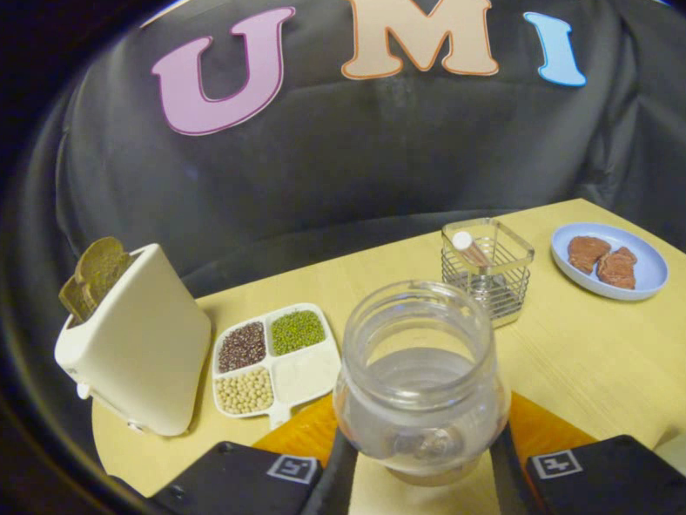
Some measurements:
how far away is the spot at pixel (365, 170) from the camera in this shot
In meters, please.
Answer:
0.505
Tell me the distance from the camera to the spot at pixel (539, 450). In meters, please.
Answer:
0.057
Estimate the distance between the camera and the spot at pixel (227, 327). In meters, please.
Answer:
0.368
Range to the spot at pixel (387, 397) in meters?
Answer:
0.080
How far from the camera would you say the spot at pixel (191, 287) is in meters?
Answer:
0.581
